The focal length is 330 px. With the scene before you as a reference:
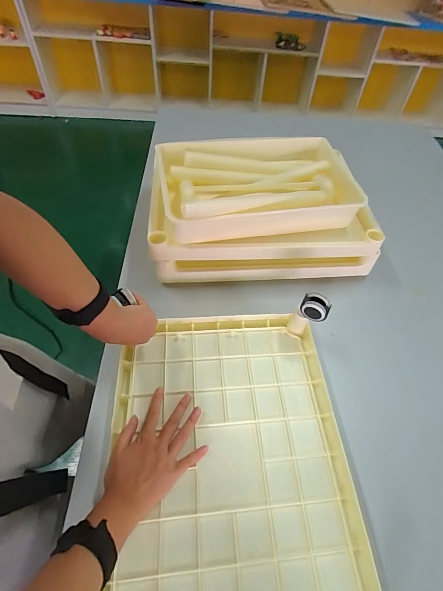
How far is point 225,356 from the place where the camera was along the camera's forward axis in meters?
0.60

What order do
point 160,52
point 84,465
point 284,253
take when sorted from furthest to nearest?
point 160,52, point 284,253, point 84,465

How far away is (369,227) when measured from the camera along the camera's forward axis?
2.144ft

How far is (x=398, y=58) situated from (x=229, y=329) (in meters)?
2.31

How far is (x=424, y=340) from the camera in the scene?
832mm

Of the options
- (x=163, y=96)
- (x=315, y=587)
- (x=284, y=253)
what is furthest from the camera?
(x=163, y=96)

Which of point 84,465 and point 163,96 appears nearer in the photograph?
point 84,465

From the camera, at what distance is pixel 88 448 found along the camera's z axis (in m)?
0.58

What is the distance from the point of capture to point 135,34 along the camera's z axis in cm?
201.9

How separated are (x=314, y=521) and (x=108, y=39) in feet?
8.99

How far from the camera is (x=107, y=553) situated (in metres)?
0.38

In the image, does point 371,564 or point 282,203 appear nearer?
point 371,564

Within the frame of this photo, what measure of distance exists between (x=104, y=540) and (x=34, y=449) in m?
0.21

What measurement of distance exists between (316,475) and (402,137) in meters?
1.13

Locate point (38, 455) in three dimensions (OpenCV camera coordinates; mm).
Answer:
(-282, 243, 545)

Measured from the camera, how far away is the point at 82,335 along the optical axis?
0.88 meters

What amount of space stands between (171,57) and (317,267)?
6.979 ft

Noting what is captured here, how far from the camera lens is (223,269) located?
691 millimetres

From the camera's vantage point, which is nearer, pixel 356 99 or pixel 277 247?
pixel 277 247

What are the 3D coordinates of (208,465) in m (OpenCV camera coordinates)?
(-0.017, 0.242, 0.501)

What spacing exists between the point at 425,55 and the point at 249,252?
224.2 cm

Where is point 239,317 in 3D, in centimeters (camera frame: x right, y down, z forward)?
(3.6, 3.9, 63.7)

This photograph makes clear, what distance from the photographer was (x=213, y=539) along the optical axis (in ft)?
1.50
